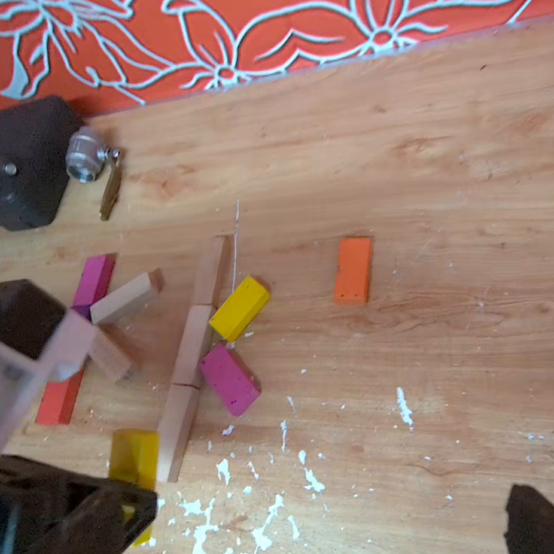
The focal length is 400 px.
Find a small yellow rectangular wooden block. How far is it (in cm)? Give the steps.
Pixel: (246, 300)
Edge pixels: (219, 333), (261, 285)
Size in pixels = √((261 − 219)² + (333 − 285)²) = 64 px
Real size ≈ 6.0 cm
Distance from the camera = focal length × real size / size in pixels = 400 × 6.0 / 64 = 37.5 cm
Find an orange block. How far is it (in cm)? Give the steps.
Pixel: (353, 270)
Edge pixels: (349, 305), (357, 237)
Size in pixels = √((357 − 349)² + (305 − 237)²) = 68 px
Real size ≈ 6.5 cm
Distance from the camera = focal length × real size / size in pixels = 400 × 6.5 / 68 = 38.2 cm
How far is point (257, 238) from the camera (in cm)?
44.9
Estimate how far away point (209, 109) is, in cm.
58.2
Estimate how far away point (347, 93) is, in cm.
51.3
